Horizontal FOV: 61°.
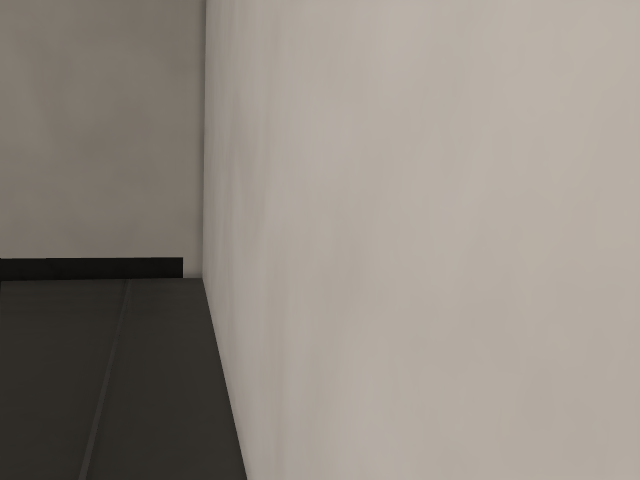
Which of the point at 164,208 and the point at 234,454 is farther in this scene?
the point at 164,208

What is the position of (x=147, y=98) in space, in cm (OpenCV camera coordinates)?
(-67.1, -55.0, 209.9)

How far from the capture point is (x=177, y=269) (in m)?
2.262

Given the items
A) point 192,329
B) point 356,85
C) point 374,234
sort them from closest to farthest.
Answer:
point 374,234
point 356,85
point 192,329

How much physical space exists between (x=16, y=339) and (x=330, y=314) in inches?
55.14

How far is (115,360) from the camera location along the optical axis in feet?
4.751

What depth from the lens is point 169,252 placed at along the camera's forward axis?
2239 millimetres

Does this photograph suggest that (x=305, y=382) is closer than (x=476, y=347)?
No

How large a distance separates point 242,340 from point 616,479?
0.920 m

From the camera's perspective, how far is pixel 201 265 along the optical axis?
7.498ft

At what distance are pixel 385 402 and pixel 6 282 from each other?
2.124 m

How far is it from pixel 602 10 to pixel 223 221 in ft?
4.225

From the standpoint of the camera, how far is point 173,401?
4.100 ft

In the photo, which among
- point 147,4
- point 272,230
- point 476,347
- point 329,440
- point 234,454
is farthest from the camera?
point 147,4

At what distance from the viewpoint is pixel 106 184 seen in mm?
2122

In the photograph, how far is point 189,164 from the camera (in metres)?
2.190

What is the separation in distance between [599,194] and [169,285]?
82.81 inches

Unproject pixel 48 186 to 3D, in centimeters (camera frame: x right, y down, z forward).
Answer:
(-104.0, -20.5, 206.8)

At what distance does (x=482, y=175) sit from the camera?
24.9 centimetres

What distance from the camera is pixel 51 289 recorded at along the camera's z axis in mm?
2022

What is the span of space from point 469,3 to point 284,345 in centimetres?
49.4

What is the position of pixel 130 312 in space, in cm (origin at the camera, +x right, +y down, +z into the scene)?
(-64.0, 24.5, 182.3)

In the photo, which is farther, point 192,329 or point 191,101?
point 191,101
